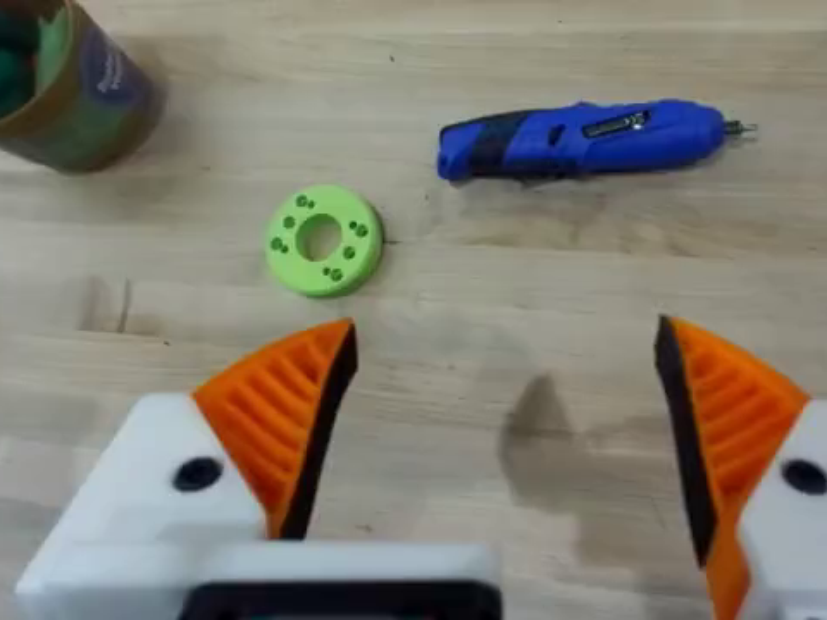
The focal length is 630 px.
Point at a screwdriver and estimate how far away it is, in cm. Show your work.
Position in the image: (581, 140)
Edge pixels: (438, 151), (740, 127)
Apparent size = √((740 − 438)² + (151 − 127)²) = 303 px
Actual size ≈ 22.3 cm
Distance = focal length × actual size / apparent size = 630 × 22.3 / 303 = 46.4 cm
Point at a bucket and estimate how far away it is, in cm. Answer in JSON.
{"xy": [38, 78], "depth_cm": 48.4}
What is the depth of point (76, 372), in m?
0.512
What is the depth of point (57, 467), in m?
0.496
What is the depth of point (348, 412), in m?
0.468
